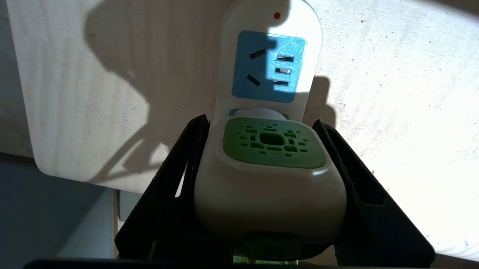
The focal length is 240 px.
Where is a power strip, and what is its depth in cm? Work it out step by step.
Location: (271, 34)
Edges: (220, 58), (315, 66)
Span in the image = sqrt((315 - 220)**2 + (66 - 58)**2) = 95 px
True span ~ 4.8 cm
Depth = focal length * true span / span in the image = 240 * 4.8 / 95 = 12.1 cm
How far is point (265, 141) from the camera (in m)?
0.09
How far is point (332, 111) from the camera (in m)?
0.17
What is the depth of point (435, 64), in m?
0.15
